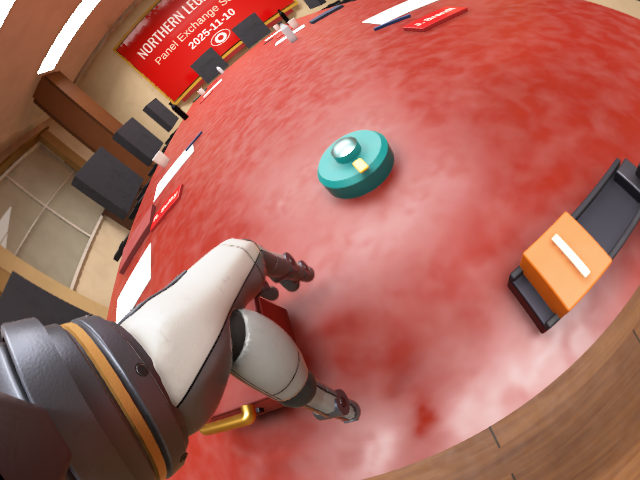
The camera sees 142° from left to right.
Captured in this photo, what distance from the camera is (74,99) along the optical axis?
2.172 meters

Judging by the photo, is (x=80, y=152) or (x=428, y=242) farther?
(x=80, y=152)

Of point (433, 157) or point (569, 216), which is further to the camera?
point (433, 157)

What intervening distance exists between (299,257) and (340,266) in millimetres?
61

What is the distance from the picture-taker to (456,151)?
0.250 m

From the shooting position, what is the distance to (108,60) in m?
3.034

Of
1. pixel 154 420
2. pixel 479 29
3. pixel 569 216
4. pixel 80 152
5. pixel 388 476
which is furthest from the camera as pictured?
pixel 80 152

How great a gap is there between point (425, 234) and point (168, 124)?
372.6cm

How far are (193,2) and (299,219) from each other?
562.3cm

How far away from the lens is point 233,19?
136.49 inches

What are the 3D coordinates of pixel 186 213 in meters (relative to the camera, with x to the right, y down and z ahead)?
(-0.355, -0.070, 0.622)

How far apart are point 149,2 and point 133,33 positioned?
0.699 m

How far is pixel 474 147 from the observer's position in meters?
0.238

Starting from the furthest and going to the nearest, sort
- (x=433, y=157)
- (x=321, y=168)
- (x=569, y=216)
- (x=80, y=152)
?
(x=80, y=152) → (x=321, y=168) → (x=433, y=157) → (x=569, y=216)

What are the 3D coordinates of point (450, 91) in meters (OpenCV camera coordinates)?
(0.191, -0.217, 0.301)

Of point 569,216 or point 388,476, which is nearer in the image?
point 569,216

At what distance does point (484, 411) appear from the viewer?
12.8cm

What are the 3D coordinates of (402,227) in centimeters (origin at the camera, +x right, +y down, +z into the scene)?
(8.1, -1.2, 24.6)

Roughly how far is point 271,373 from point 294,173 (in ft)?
1.154

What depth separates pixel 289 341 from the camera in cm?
10.3

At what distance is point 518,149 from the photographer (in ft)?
0.668

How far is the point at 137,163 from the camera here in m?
3.305

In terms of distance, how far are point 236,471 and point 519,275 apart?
1.095 ft
